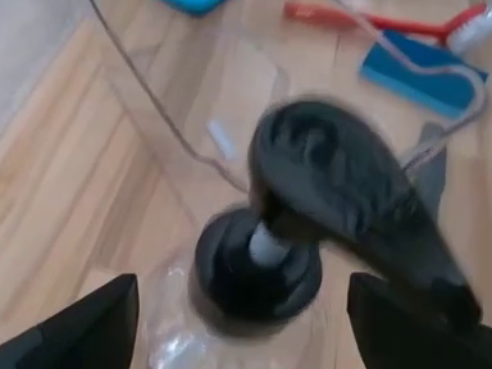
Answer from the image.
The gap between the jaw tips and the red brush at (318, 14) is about 39.3 cm.
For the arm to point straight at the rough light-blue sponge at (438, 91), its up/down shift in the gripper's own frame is 4.0 cm up.
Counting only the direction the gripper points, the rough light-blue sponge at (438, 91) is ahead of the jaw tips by 29.3 cm.
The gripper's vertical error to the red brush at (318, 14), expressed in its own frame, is 11.1 cm up.
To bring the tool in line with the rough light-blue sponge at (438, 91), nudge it right.
